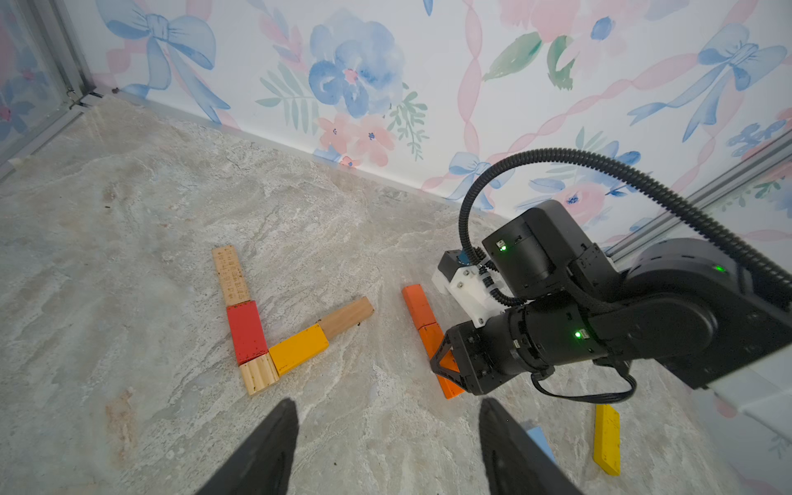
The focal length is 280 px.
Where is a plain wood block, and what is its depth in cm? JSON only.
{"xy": [227, 262], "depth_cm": 33.0}
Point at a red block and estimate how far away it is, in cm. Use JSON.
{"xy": [243, 313], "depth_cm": 30.6}
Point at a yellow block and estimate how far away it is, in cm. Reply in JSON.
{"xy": [309, 342], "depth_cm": 31.6}
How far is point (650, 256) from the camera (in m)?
0.20
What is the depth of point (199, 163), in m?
0.41
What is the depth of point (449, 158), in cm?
56.2
